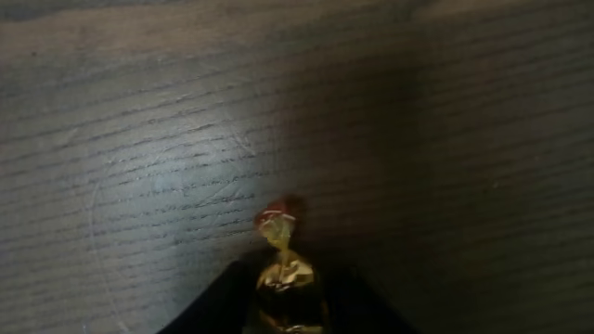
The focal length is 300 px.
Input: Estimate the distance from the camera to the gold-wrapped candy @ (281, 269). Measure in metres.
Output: 0.086 meters
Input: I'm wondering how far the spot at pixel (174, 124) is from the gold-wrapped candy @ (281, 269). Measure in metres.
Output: 0.057 meters
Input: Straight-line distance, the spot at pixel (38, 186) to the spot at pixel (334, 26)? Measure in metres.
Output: 0.110 meters
